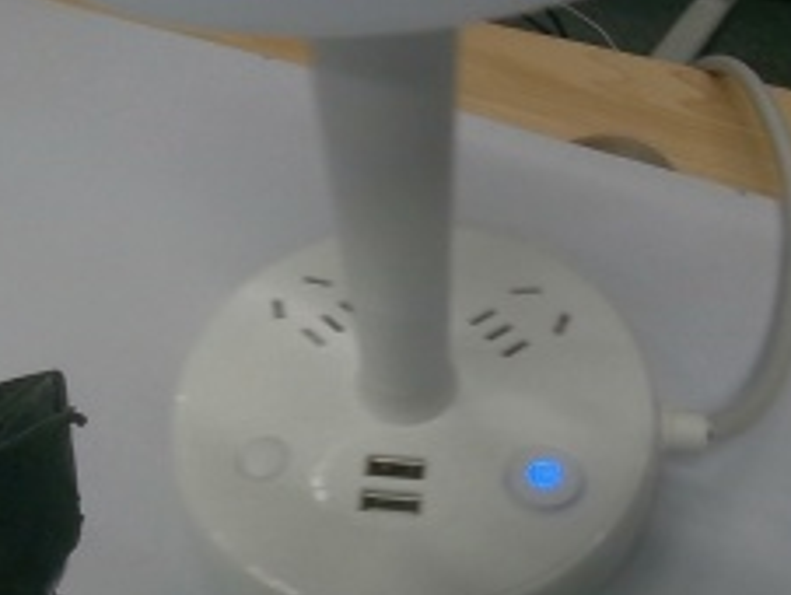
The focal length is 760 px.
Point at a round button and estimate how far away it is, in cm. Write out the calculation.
Position in the image: (544, 474)
Edges: (509, 479), (582, 479)
Span in the image = 582 − 509 = 73 px
Actual span ≈ 1.6 cm
Depth = focal length × actual span ÷ span in the image = 760 × 1.6 ÷ 73 = 16.7 cm
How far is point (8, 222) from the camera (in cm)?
27.9
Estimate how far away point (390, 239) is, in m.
0.135
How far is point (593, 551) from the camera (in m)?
0.155
